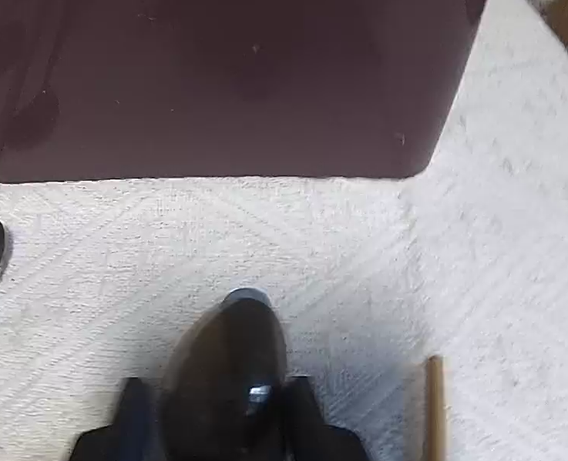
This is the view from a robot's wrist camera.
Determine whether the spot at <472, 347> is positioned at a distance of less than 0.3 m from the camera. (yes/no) yes
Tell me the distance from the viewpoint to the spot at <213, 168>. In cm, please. 16.0 cm
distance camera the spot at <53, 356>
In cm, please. 12.7 cm
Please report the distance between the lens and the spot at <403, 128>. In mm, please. 143 mm
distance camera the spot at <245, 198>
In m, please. 0.160 m
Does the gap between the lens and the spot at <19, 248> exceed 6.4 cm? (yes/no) yes
